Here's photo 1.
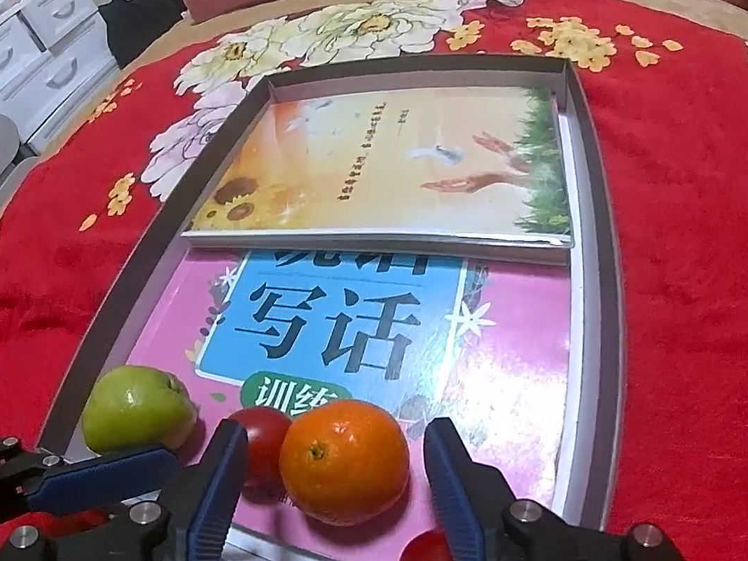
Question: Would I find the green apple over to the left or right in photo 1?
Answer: left

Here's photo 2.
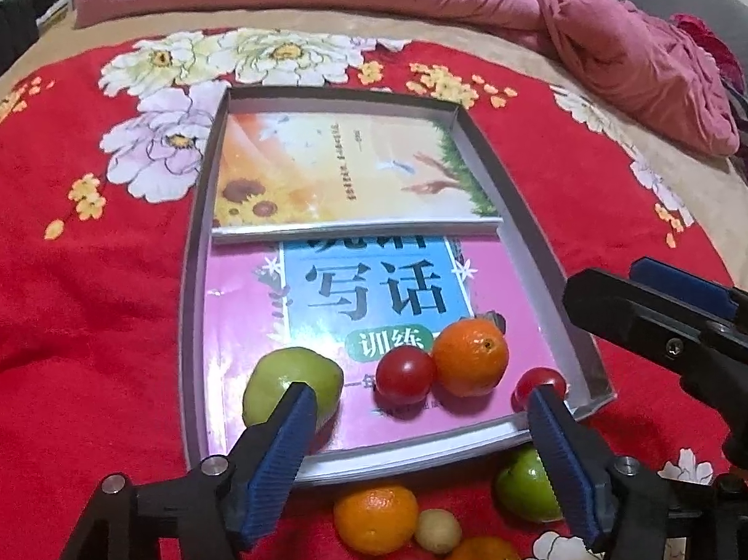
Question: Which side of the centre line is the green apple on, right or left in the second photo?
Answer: right

